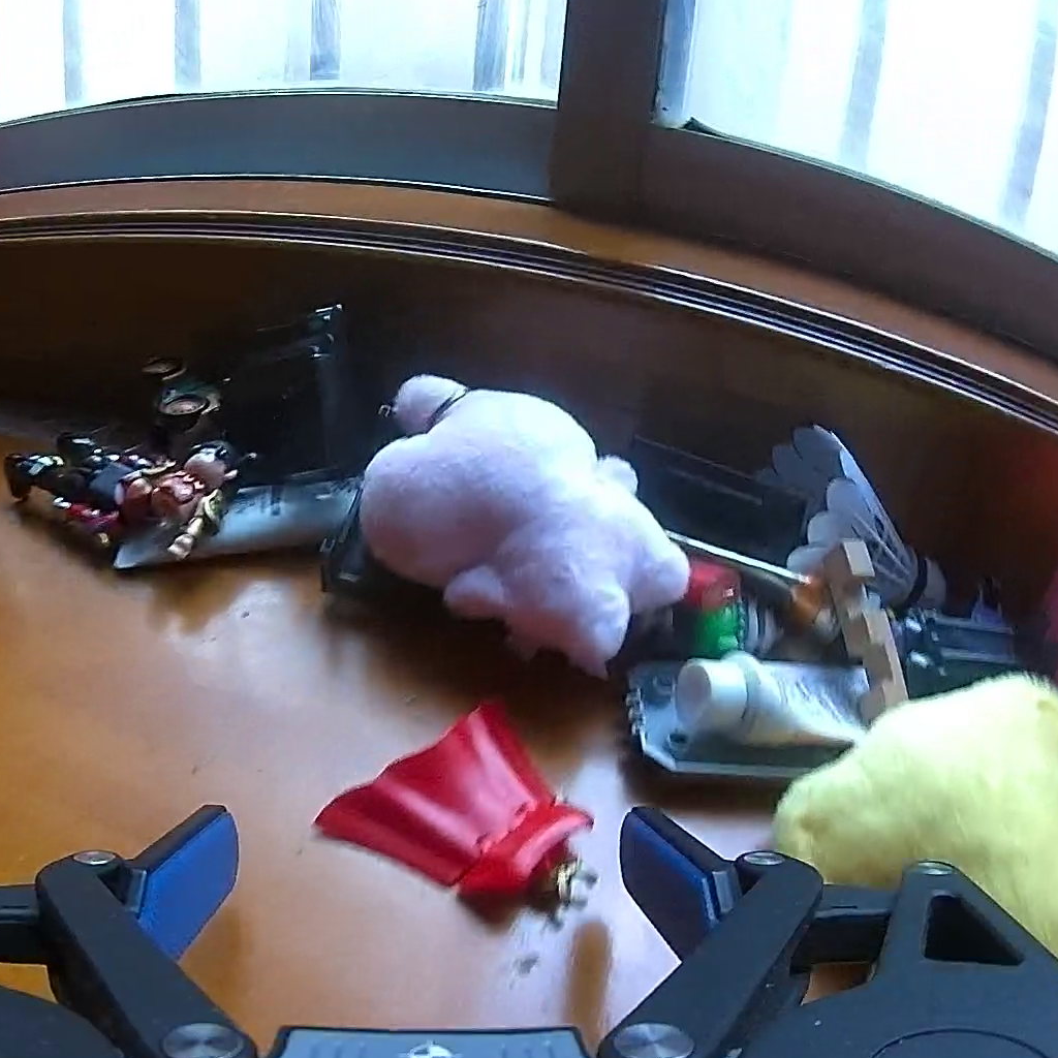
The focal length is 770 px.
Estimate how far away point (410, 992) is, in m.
0.153
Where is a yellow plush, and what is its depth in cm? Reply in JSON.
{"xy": [970, 775], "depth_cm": 14.1}
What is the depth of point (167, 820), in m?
0.181
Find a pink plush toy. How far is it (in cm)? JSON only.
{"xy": [494, 505], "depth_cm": 20.5}
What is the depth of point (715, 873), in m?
0.097
